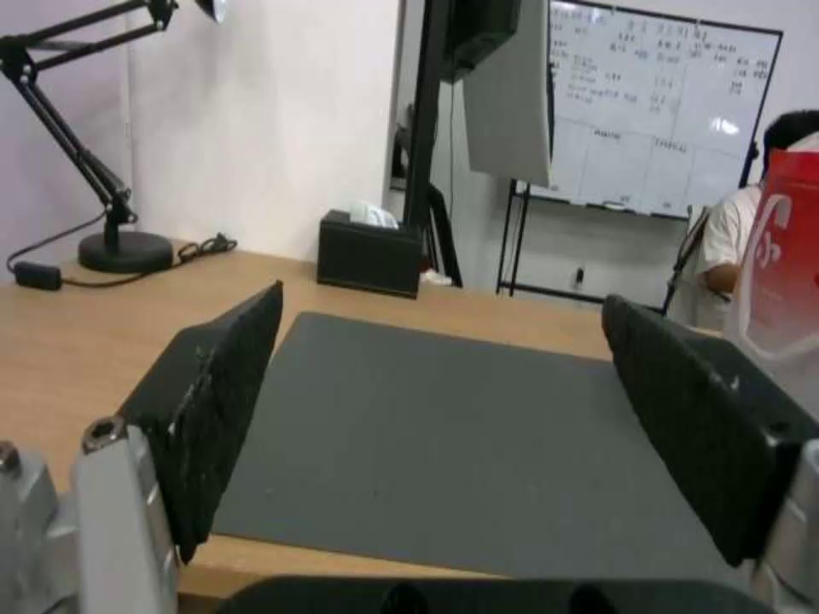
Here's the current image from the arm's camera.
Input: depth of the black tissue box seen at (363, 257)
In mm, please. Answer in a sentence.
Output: The black tissue box seen at (363, 257) appears at a camera distance of 787 millimeters.
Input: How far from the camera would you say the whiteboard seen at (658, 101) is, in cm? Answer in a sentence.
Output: Along the camera's viewing axis, the whiteboard seen at (658, 101) is 281.3 centimeters out.
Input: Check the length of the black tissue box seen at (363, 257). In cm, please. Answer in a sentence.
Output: Along its longest axis, the black tissue box seen at (363, 257) measures 19.0 centimeters.
